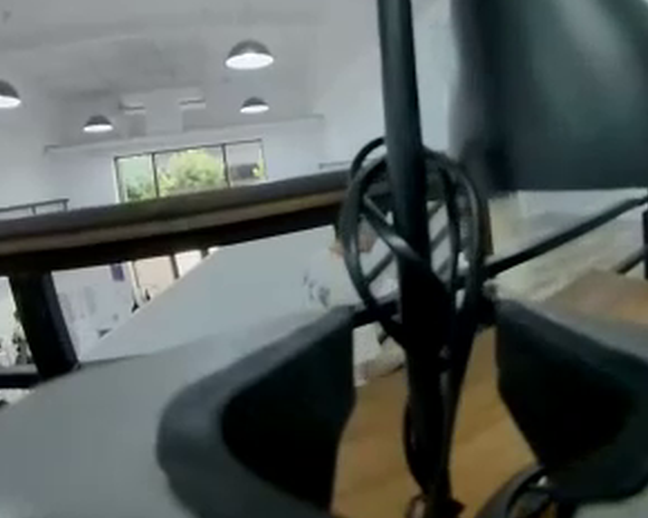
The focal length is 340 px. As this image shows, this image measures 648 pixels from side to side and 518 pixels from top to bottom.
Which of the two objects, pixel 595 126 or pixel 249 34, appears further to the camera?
pixel 249 34

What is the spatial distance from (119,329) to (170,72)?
16.953 feet

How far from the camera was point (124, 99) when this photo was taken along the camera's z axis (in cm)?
548.7

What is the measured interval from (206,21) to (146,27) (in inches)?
34.45

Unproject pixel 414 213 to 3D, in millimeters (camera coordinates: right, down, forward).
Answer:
(26, -13, 98)

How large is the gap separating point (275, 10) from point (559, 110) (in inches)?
205.16

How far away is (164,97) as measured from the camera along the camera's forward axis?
18.195 ft

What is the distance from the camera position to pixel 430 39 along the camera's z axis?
109.74 inches

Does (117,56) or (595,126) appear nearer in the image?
(595,126)

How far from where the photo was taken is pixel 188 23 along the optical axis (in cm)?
399.6

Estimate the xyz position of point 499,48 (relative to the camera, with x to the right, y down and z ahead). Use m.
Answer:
(0.054, -0.064, 0.081)

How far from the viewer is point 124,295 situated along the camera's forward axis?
247.74 inches

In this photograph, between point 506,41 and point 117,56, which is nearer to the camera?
point 506,41

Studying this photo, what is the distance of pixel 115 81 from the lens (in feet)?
16.855

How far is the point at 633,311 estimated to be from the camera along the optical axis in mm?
431

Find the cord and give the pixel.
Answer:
[436,242]

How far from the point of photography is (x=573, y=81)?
0.222ft
